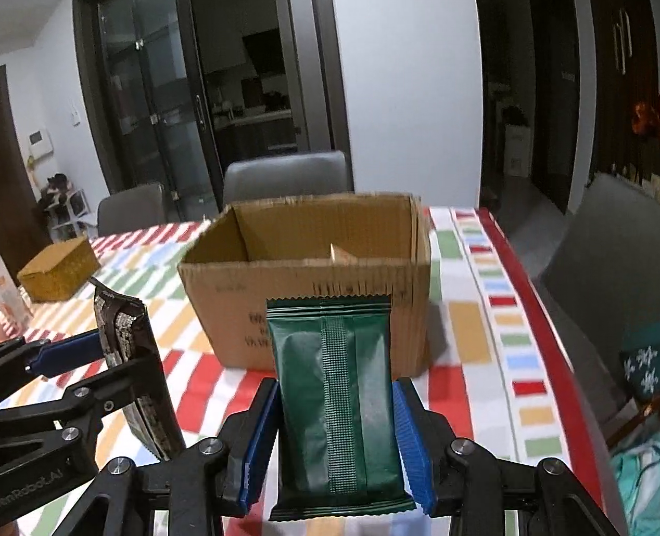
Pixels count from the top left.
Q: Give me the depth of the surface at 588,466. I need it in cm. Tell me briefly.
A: Maybe 18.6 centimeters.
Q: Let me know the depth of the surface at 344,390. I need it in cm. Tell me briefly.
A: 11.4 centimeters from the camera.
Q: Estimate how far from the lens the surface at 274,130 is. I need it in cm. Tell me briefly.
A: 328.3 centimeters, roughly.
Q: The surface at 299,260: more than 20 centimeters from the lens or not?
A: Yep.
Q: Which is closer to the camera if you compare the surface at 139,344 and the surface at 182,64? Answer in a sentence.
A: I'd say the surface at 139,344.
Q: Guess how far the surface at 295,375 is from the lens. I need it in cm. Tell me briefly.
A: 11.6 centimeters, roughly.
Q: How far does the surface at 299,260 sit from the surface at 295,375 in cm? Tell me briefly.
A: approx 31.8 centimeters
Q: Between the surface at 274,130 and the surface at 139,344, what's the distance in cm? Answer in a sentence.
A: I get 355.8 centimeters.
